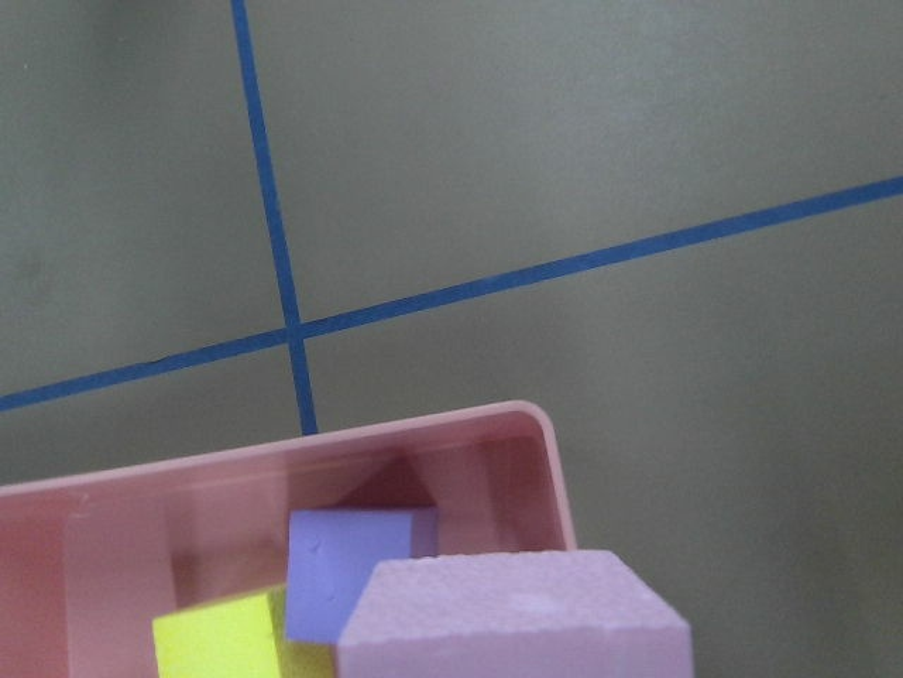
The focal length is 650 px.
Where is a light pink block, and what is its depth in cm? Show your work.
Pixel: (550, 613)
Edge pixels: (354, 614), (676, 614)
Size in the image = 676 - 354 = 322 px
Real size ~ 5.2 cm
Depth = focal length * real size / size in the image = 650 * 5.2 / 322 = 10.5 cm
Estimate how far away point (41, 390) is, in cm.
42.9
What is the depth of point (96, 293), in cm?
43.3
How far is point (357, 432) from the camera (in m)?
0.28
